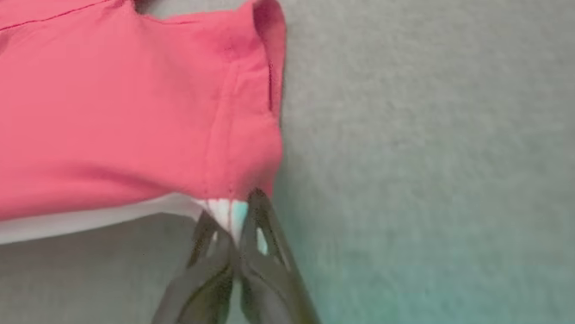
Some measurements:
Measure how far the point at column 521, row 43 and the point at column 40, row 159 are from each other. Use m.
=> 0.189m.
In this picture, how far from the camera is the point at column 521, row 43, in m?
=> 0.172m.
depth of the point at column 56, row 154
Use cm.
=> 15.2cm.
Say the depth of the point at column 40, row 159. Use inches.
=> 6.0in.
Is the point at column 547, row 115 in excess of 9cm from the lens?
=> Yes.
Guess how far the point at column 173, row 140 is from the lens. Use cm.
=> 14.8cm.
